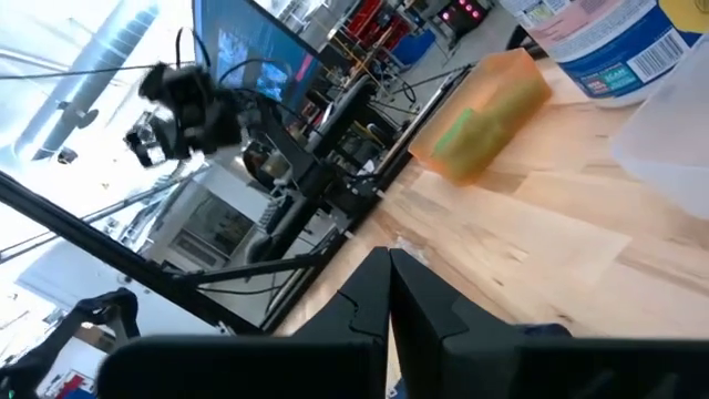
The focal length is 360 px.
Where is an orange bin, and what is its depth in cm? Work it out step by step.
Location: (503, 92)
Opposite edges: (432, 170), (532, 60)
Span in the image = sqrt((532 - 432)**2 + (170 - 60)**2) = 149 px
Real span ~ 18.0 cm
Distance = focal length * real span / span in the image = 360 * 18.0 / 149 = 43.5 cm
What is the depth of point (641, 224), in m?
0.25
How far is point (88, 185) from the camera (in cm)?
403.9
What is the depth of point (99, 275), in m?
3.77
